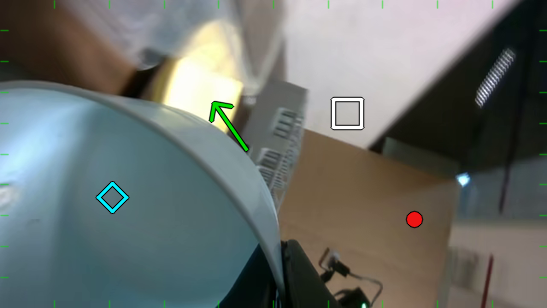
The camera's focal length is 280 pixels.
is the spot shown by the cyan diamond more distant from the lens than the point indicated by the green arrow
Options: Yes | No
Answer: No
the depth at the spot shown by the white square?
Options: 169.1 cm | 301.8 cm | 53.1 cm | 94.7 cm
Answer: 94.7 cm
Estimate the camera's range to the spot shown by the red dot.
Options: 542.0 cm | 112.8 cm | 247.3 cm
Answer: 112.8 cm
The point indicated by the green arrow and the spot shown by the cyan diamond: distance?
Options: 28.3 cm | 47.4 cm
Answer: 28.3 cm
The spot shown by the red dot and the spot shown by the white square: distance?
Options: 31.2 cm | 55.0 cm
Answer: 55.0 cm
